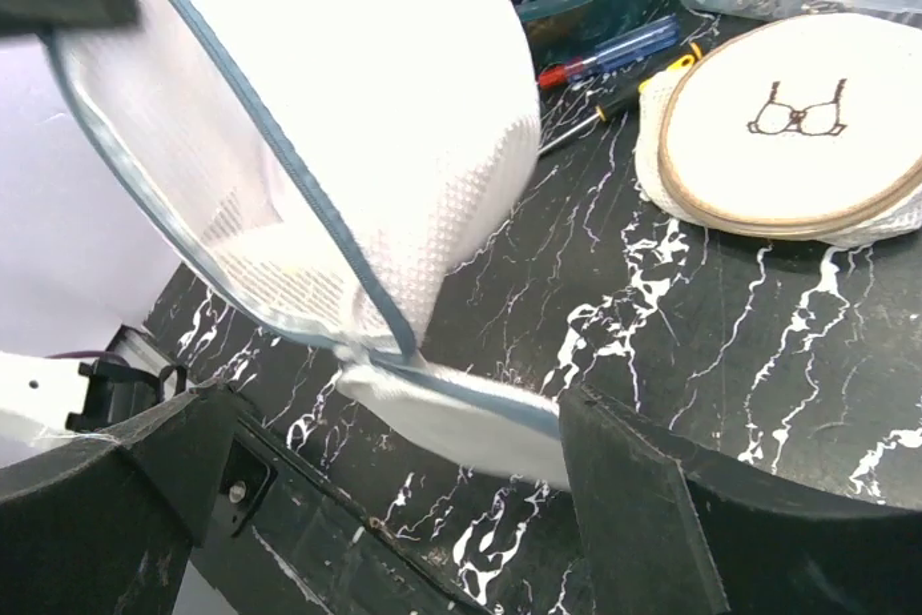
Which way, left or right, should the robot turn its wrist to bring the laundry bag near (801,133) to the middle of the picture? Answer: right
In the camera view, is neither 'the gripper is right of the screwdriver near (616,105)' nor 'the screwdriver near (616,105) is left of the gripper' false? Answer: no
